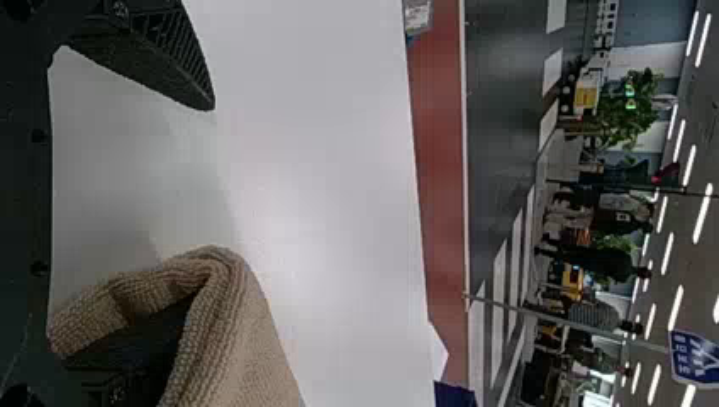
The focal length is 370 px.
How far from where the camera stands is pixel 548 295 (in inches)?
250.47

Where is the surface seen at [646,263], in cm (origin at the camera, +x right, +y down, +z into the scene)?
(563.7, 121.2, 713.4)

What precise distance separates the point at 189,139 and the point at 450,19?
2591mm

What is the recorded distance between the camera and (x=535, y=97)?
4.861m

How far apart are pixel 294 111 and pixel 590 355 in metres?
7.170

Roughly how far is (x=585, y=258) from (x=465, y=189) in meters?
4.498

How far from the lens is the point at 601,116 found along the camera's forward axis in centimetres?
705.6

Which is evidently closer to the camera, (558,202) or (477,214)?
(477,214)

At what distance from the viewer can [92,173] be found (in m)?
0.153

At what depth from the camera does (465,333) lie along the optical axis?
352.0 cm

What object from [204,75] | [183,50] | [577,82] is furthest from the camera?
[577,82]

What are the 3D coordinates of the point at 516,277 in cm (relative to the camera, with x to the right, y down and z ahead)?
(220.9, 106.3, 516.3)

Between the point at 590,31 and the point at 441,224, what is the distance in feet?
25.992

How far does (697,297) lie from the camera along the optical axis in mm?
5635

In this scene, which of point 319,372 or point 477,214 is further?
point 477,214

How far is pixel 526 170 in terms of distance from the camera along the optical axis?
491.7 cm

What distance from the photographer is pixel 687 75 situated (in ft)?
24.447

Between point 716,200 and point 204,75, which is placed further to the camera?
point 716,200

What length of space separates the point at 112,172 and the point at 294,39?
0.449ft

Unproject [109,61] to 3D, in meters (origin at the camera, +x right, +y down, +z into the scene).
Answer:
(-0.101, -0.057, 0.147)

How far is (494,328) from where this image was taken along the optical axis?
4.395 metres

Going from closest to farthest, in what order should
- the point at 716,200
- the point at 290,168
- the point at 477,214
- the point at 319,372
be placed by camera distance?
1. the point at 290,168
2. the point at 319,372
3. the point at 477,214
4. the point at 716,200

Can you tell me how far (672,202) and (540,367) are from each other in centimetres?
394.0
